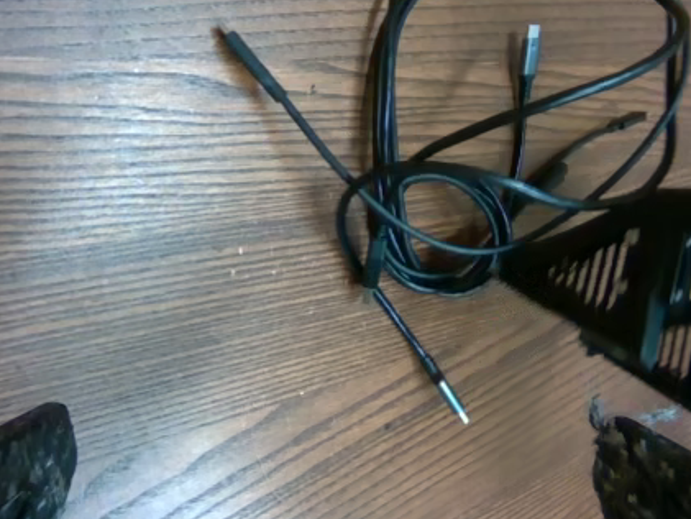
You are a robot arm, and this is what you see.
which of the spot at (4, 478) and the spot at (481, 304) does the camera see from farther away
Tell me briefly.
It would be the spot at (481, 304).

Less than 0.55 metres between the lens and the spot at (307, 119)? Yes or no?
yes

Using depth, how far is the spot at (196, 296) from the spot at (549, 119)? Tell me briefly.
My estimate is 0.248 metres.

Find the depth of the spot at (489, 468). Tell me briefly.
About 0.350 metres from the camera.

